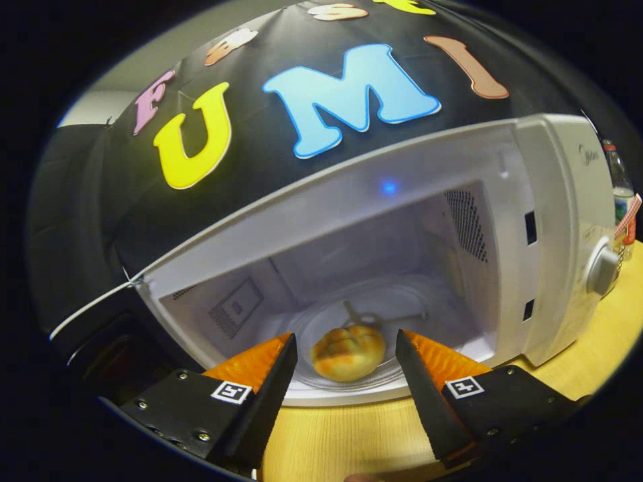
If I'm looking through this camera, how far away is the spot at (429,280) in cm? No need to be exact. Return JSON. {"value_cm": 26}
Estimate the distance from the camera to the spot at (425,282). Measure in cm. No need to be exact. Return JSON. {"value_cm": 26}
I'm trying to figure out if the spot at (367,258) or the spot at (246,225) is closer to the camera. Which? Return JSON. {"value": "spot at (246,225)"}
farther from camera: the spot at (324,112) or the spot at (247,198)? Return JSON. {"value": "spot at (247,198)"}
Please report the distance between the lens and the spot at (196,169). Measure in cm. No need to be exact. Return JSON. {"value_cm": 46}
